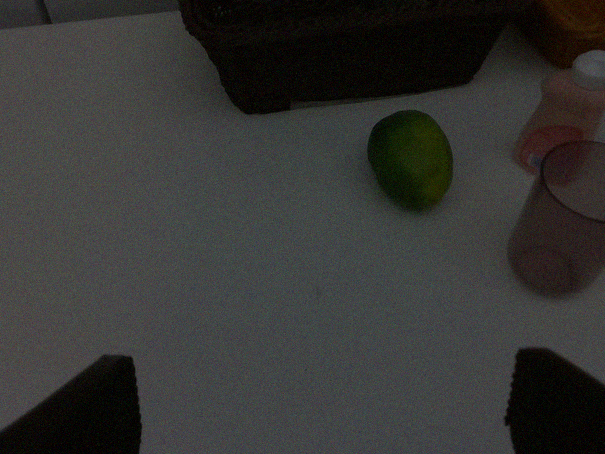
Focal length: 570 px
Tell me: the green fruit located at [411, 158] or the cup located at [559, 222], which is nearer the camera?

The cup.

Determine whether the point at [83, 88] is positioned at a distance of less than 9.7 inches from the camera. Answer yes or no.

No.

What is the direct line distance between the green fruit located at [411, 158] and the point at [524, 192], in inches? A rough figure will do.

5 inches.

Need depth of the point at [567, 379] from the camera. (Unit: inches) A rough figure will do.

4 inches.

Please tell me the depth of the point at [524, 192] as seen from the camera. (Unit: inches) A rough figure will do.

19 inches.

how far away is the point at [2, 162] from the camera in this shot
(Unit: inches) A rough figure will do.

19 inches.

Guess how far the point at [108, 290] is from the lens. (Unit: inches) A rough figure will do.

16 inches.

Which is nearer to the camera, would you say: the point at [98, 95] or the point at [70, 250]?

The point at [70, 250].

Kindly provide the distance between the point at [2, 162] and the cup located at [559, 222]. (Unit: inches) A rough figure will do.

17 inches.

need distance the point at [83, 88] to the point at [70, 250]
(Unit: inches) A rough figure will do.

7 inches.

